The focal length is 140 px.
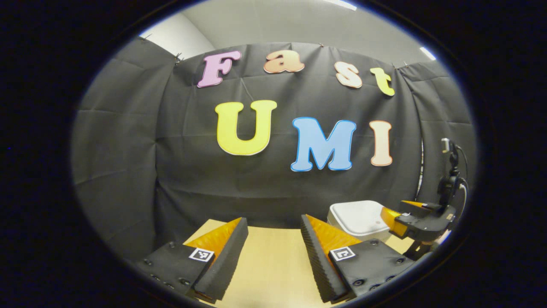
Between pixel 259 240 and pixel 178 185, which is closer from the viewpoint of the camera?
pixel 259 240

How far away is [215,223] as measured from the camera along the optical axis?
71.4cm

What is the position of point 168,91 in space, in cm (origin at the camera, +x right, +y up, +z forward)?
(-85.7, 61.5, 74.7)

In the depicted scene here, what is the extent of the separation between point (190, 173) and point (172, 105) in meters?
0.607

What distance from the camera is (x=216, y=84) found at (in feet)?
2.432

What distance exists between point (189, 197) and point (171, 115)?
680 millimetres

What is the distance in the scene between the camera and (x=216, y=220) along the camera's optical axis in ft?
2.474

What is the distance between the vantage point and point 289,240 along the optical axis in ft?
1.988

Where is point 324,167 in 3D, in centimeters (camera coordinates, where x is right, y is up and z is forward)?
(29.7, -6.4, 74.3)

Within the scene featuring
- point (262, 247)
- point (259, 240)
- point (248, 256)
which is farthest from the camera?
point (259, 240)

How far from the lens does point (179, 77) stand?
2.427 feet

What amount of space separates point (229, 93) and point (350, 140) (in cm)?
82.2

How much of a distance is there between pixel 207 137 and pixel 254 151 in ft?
1.015

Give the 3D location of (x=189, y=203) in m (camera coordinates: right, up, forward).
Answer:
(-0.581, -0.370, 0.778)

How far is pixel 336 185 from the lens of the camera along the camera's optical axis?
29.23 inches

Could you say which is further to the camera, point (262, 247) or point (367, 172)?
point (367, 172)

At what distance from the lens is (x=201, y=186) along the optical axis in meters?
0.767

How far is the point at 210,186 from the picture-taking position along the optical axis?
0.768 meters

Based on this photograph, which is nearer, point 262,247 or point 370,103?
point 262,247

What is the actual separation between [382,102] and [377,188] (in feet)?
2.379

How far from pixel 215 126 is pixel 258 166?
1.217 ft

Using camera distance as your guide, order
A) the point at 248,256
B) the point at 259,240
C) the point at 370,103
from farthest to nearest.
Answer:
the point at 370,103, the point at 259,240, the point at 248,256

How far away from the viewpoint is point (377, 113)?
27.98 inches
